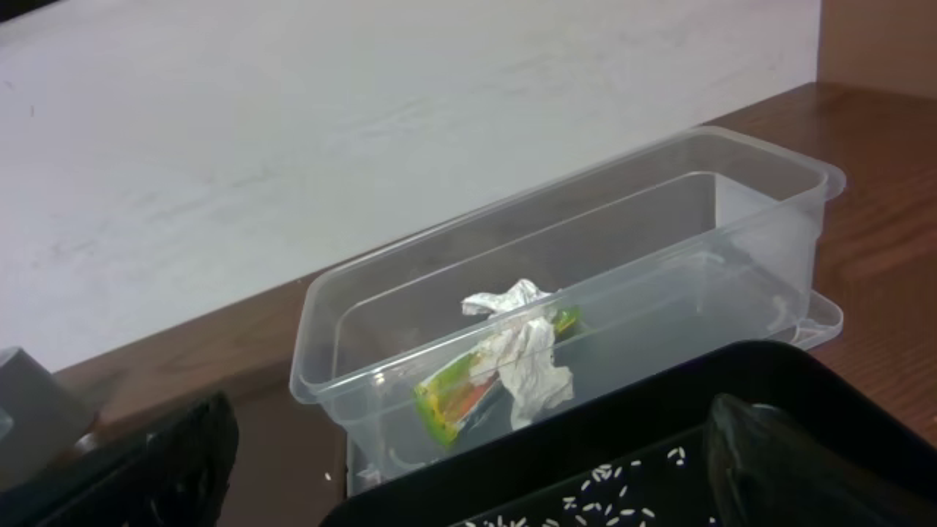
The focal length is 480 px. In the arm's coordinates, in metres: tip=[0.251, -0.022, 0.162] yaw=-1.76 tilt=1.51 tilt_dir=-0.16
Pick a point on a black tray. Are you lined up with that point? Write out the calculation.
Black tray: pixel (519, 473)
Going straight down, the gripper lands: below the picture
Error right in the picture ≈ -0.026 m
Error up in the picture ≈ 0.106 m
Picture right, in the arm's axes = (cos(yaw), sin(yaw)) = (cos(-1.76), sin(-1.76)) = (-0.188, -0.982)
Picture up, in the arm's axes = (-sin(yaw), cos(yaw)) = (0.982, -0.188)
Move = error right · picture right + error up · picture up = -0.026 · (-0.188, -0.982) + 0.106 · (0.982, -0.188) = (0.109, 0.006) m
New position = tip + move = (0.251, -0.022) + (0.109, 0.006) = (0.360, -0.016) m
Distance to move = √(0.109² + 0.006²) = 0.109 m
Lined up (within 0.02 m)? 0.109 ≥ 0.02, so no
